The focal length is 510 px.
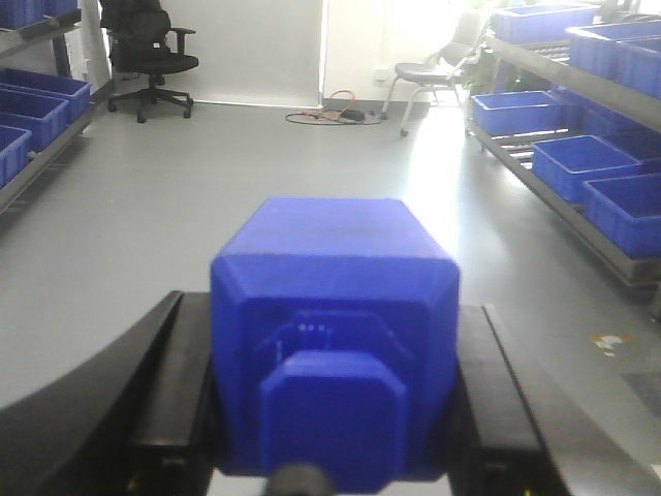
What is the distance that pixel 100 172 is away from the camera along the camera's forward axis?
271.4 cm

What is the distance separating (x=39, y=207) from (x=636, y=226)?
2446mm

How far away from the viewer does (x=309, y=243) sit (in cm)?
9.2

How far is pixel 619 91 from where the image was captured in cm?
174.8

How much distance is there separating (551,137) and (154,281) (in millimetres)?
2212

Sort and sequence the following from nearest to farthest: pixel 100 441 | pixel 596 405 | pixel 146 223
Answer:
pixel 100 441
pixel 596 405
pixel 146 223

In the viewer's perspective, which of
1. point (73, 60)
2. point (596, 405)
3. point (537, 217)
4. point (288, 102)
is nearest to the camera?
point (596, 405)

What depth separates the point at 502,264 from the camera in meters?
2.132

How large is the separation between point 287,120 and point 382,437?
380.1cm

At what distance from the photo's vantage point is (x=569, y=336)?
5.693 ft

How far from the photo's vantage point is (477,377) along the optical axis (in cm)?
8.5

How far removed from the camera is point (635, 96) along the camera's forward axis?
168.5cm

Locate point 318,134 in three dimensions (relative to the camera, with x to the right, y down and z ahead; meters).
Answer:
(0.003, -0.626, 3.519)

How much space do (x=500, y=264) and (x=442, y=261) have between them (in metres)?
2.180

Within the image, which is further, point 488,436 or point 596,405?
point 596,405

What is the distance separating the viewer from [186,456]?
74 mm

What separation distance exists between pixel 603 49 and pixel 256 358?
2104 millimetres

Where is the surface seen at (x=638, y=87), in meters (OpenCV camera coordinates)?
(1.057, -0.457, 1.702)

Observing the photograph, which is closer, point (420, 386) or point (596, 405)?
point (420, 386)

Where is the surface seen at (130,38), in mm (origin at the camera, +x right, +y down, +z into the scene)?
(-1249, -1247, 3439)

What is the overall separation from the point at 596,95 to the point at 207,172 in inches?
74.22

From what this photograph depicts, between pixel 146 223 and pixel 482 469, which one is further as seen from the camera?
pixel 146 223

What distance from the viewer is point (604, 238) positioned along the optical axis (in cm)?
200.1
